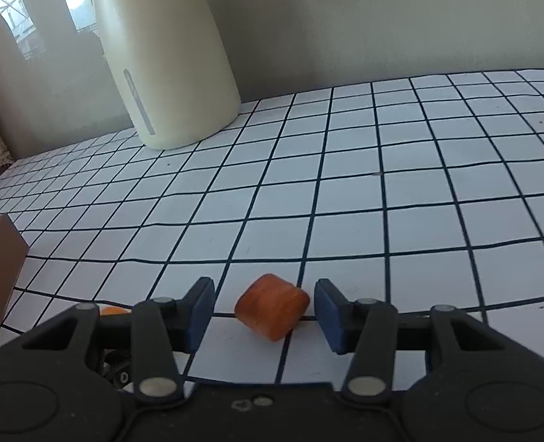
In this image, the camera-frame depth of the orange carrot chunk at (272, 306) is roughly 15.4 cm.
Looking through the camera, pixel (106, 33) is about 31.4 cm away.
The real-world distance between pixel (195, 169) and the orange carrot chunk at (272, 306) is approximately 20.8 cm.
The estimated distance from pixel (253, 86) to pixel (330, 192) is 27.3 cm.
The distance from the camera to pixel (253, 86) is 45.7 cm.
